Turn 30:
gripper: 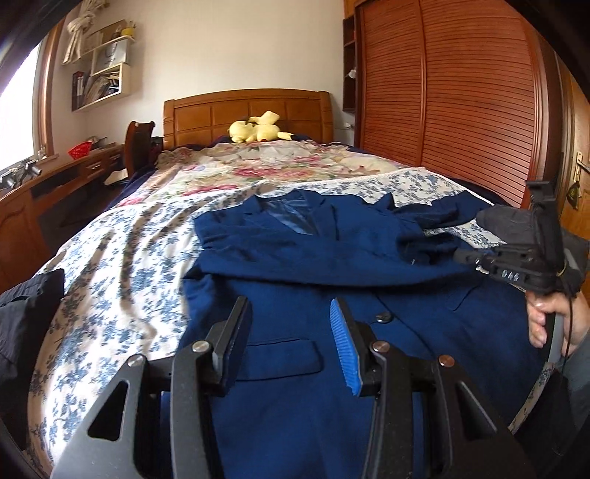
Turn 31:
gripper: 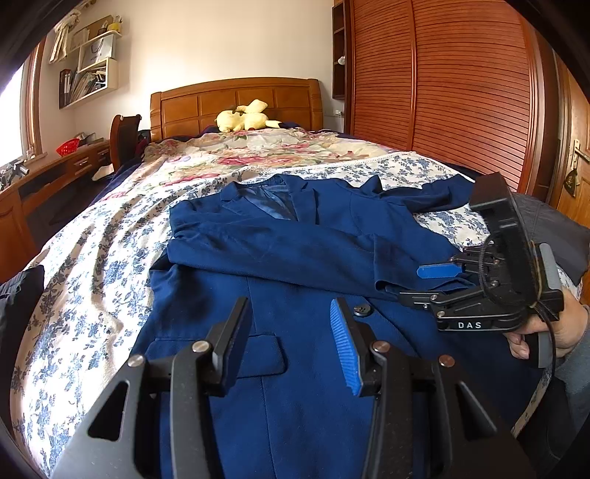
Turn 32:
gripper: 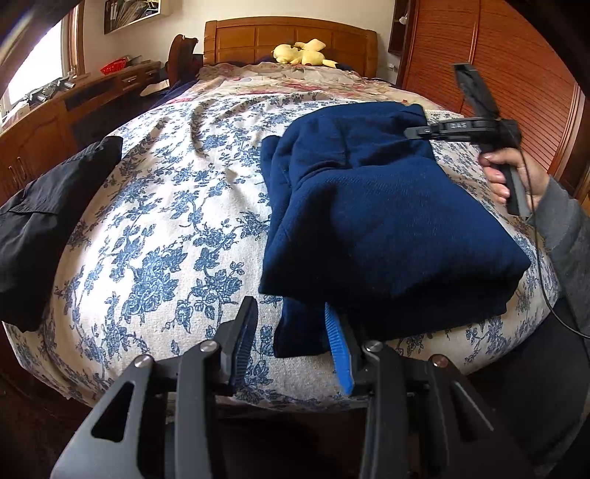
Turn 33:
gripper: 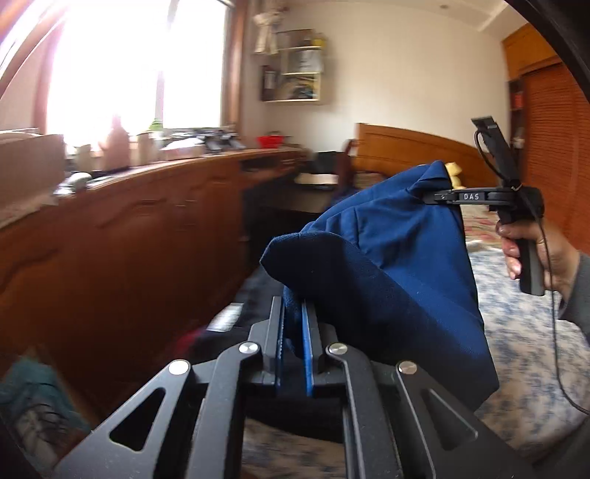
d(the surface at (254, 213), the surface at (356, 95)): 148.6cm.
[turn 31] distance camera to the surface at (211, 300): 23.9cm.
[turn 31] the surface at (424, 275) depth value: 24.1cm.
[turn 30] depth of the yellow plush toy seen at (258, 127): 154.6cm.
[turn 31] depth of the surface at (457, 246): 35.2cm.
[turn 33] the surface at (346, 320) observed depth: 11.6cm.
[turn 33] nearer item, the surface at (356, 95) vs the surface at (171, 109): The surface at (171, 109).
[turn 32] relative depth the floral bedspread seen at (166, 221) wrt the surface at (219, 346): 12.3cm.
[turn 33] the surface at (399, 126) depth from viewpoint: 169.9cm.
